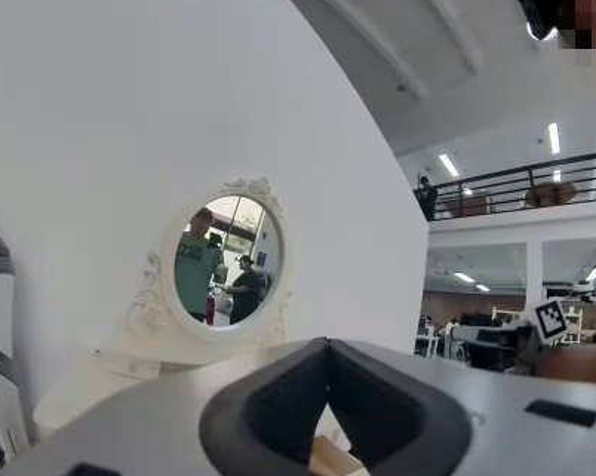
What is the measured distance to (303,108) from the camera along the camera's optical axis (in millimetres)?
1176

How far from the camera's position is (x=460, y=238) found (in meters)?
3.286

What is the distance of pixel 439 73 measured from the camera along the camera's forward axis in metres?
3.917

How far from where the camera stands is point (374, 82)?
4624 mm

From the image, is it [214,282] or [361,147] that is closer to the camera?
[214,282]

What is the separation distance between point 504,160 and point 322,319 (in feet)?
21.198

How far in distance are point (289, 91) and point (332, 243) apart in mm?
909

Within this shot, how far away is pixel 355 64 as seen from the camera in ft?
14.406

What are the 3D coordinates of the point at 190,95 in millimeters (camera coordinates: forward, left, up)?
(836, 481, 611)

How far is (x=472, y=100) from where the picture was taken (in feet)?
12.535

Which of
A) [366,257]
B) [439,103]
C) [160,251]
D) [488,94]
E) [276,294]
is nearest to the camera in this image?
[160,251]

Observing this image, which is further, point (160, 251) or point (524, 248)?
point (524, 248)

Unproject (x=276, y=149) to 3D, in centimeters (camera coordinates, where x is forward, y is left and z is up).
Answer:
(106.2, 11.2, 44.0)

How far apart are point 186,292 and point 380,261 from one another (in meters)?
1.210

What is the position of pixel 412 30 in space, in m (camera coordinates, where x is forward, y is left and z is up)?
(3.348, -2.369, 4.534)

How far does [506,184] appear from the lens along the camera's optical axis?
2992 millimetres

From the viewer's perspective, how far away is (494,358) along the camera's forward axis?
245 mm

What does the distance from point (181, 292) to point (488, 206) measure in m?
4.656

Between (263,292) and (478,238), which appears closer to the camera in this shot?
(263,292)

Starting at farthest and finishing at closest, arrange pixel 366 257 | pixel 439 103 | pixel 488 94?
pixel 439 103
pixel 488 94
pixel 366 257

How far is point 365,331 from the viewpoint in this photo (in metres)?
1.373

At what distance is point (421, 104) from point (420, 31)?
1.868 metres

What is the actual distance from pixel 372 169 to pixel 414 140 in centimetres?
489.3
